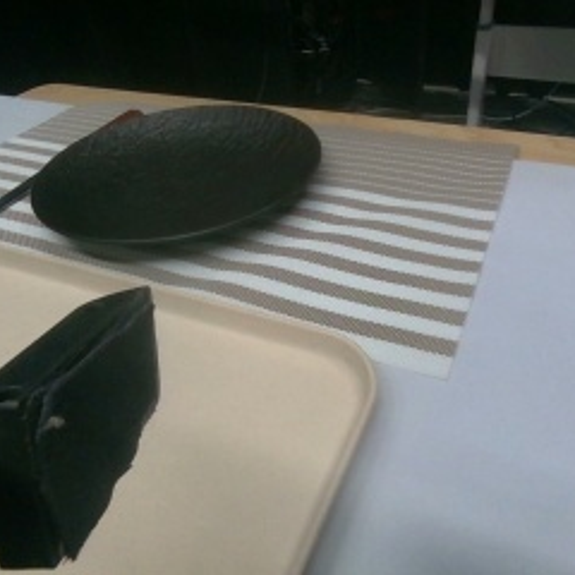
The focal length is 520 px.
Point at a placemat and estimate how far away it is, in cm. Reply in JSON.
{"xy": [360, 262], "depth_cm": 31.4}
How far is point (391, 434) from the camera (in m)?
0.223
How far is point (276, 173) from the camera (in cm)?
37.9
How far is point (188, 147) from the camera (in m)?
0.430
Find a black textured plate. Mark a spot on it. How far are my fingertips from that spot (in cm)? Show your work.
Where the fingertips would meet: pixel (368, 317), depth ≈ 11.2 cm
Black textured plate: pixel (185, 171), depth ≈ 40.3 cm
Forward = object depth - fingertip depth = 40.3 - 11.2 = 29.1 cm
Right of the fingertips ≈ -11.9 cm
Down from the fingertips ≈ -9.6 cm
Straight-line distance = √(forward² + right² + down²) = √(29.1² + (-11.9)² + (-9.6)²) = 32.9 cm
